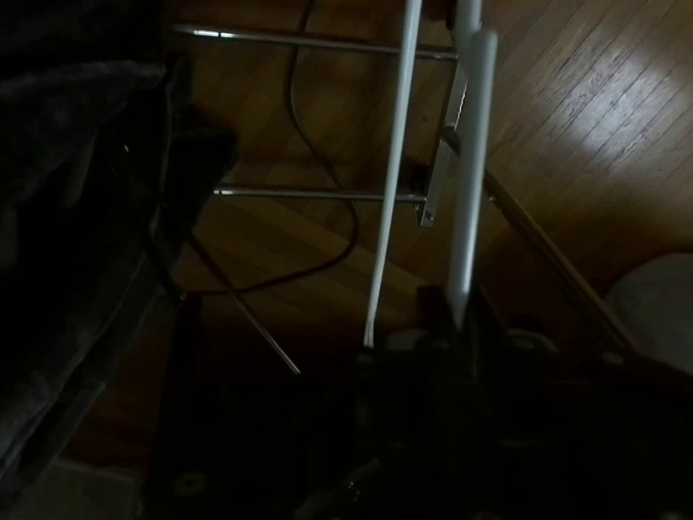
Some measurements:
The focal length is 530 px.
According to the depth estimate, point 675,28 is 39.7 in from the camera.
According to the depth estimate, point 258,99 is 37.5 in from the camera.
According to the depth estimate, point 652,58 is 40.8 in from the camera.
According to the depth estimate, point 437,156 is 37.3 in from the camera.
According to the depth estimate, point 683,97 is 43.0 in from the camera.
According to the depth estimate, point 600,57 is 40.0 in from the camera.
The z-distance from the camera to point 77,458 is 53.3 in.
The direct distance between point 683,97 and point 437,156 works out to 22.7 in.
